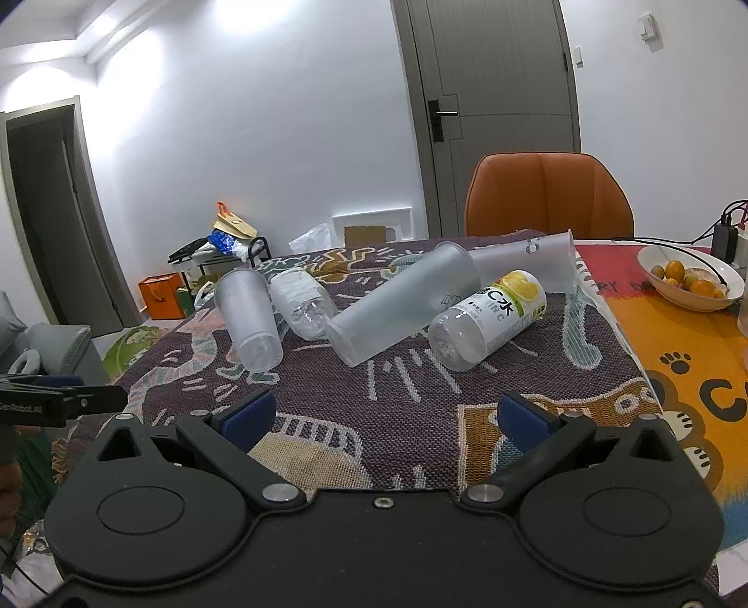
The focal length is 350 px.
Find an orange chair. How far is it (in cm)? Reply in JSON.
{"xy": [547, 197], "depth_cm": 83.1}
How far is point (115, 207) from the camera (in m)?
2.059
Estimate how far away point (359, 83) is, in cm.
154.0
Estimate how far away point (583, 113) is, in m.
1.339
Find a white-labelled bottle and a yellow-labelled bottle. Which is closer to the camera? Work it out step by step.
White-labelled bottle: at (304, 304), depth ~ 40.3 cm
Yellow-labelled bottle: at (486, 318), depth ~ 31.4 cm
Depths: 31.4 < 40.3
Closer to the camera: yellow-labelled bottle
